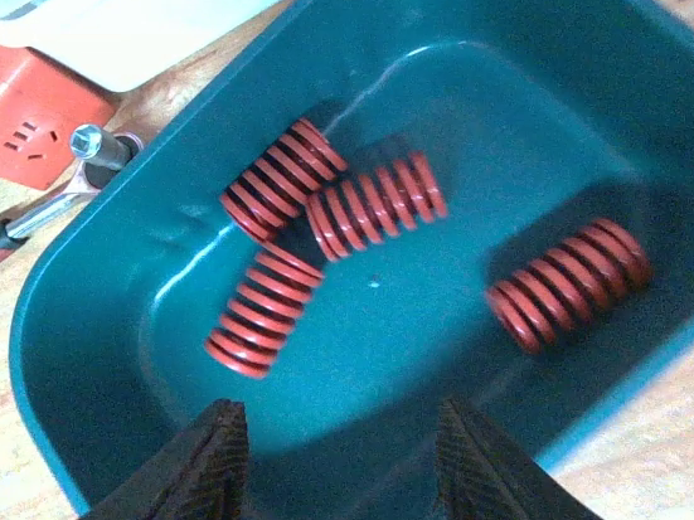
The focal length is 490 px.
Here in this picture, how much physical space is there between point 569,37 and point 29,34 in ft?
0.678

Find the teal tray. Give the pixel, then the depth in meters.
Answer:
[658, 105], 0.166 meters

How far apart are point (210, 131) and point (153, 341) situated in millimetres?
106

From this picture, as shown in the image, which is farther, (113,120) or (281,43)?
(113,120)

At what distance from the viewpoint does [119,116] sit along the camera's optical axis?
0.830 ft

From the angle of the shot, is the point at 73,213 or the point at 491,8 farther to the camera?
the point at 73,213

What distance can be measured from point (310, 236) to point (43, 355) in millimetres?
115

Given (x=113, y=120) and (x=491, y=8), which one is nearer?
(x=491, y=8)

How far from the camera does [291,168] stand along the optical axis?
200 mm

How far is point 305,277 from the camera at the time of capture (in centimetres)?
19.8

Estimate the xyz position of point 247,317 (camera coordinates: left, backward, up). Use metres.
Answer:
(0.040, -0.195, -0.023)

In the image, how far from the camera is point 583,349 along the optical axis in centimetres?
17.4

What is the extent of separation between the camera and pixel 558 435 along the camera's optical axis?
0.450 ft

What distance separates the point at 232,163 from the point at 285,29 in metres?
0.059

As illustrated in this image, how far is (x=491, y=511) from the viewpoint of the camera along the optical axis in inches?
2.66

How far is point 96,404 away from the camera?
0.192m

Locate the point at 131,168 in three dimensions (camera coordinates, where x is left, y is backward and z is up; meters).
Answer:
(0.078, -0.173, 0.033)

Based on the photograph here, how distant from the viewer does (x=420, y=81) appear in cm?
22.0
